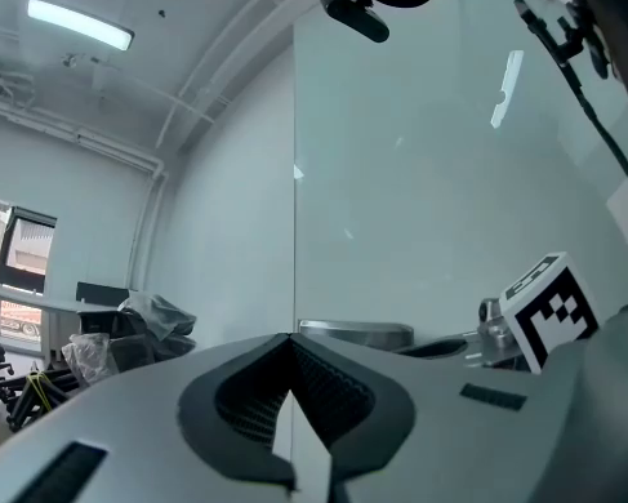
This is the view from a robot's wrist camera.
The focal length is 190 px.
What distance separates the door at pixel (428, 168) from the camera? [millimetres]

Roughly 233 mm

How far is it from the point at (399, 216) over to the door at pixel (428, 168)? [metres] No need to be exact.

Roughly 0.08 m

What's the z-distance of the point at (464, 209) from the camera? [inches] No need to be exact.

Roughly 9 in

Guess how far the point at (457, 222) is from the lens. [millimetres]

Roughly 253 mm

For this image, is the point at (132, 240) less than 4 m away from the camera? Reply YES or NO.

YES

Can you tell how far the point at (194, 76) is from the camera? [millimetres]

Roughly 1505 mm

